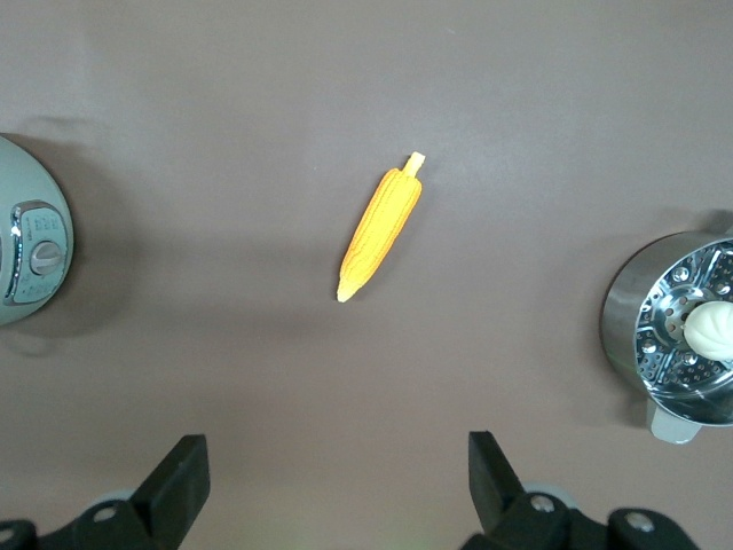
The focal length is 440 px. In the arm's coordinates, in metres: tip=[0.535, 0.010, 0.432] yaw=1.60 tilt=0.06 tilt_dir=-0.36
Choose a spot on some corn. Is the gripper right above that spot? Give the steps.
Corn: at (395, 197)
Where the gripper would land: (364, 269)
Gap right in the image ≈ 0.039 m
Gap up in the image ≈ 0.088 m
Image right, in the arm's axes = (cos(yaw), sin(yaw)) = (cos(1.60), sin(1.60)) = (-0.029, 1.000)
Image up, in the arm's axes = (-sin(yaw), cos(yaw)) = (-1.000, -0.029)
Move = gap right · image right + gap up · image up = 0.039 · (-0.029, 1.000) + 0.088 · (-1.000, -0.029) = (-0.089, 0.036) m
New position = tip + move = (0.535, 0.010) + (-0.089, 0.036) = (0.446, 0.046) m
Distance to move = √((-0.089)² + 0.036²) = 0.096 m
Lined up (within 0.02 m)? 0.096 ≥ 0.02, so no
